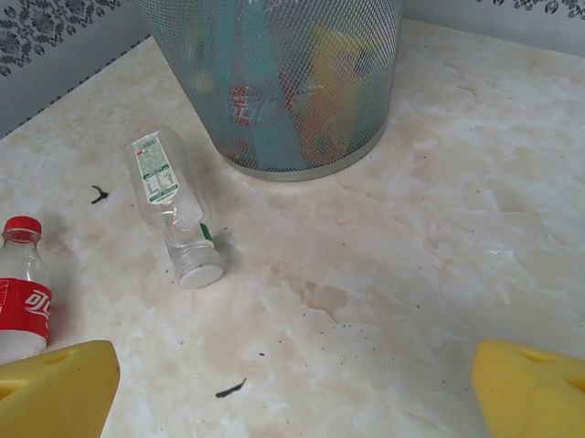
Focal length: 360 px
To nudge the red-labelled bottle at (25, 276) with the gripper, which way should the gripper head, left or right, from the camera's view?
Left.

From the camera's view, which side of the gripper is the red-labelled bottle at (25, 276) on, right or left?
Left.

